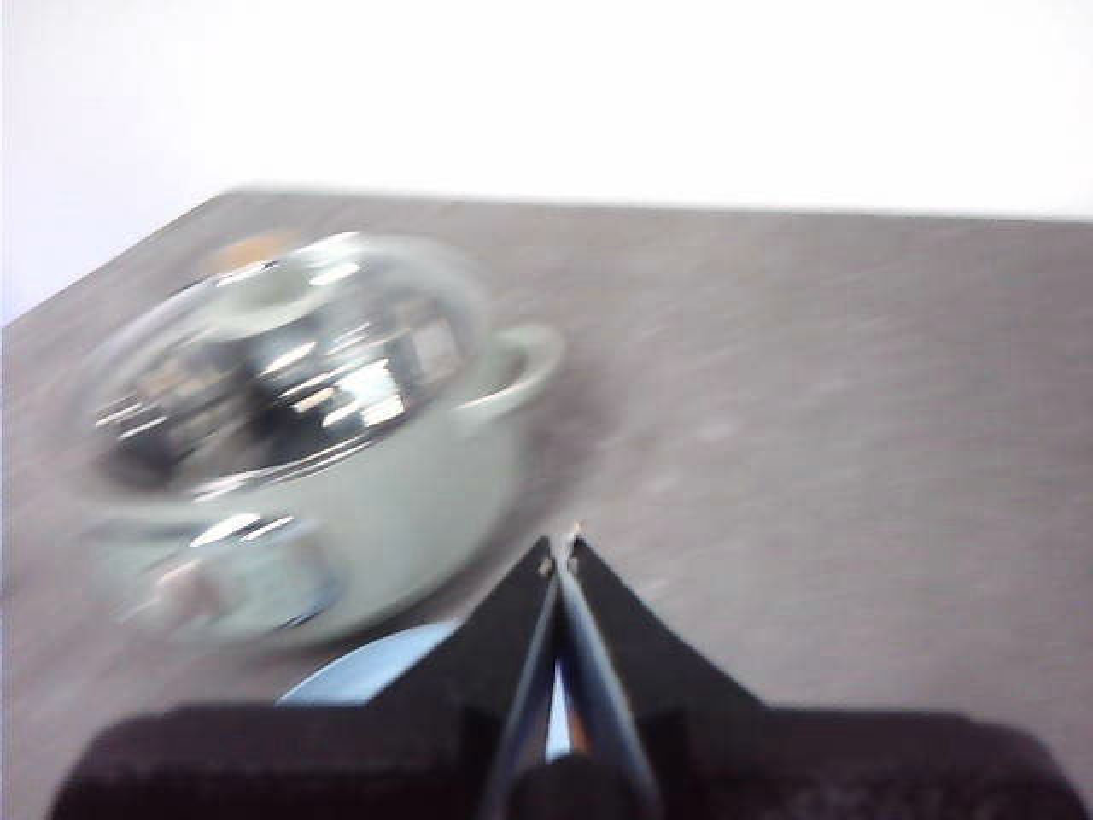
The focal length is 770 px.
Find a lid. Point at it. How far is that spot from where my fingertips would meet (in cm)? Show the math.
Where the fingertips would meet: at (559, 556), depth ~ 13.4 cm
Lid: at (291, 359), depth ~ 51.3 cm
Ahead = object depth - fingertip depth = 51.3 - 13.4 = 37.9 cm
Right of the fingertips ~ -17.9 cm
Down from the fingertips ~ -5.8 cm
Total distance = sqrt(ahead**2 + right**2 + down**2) = sqrt(37.9**2 + (-17.9)**2 + (-5.8)**2) = 42.3 cm
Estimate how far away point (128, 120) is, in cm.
101.5
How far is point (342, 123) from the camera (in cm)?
90.2
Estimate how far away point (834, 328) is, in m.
0.59
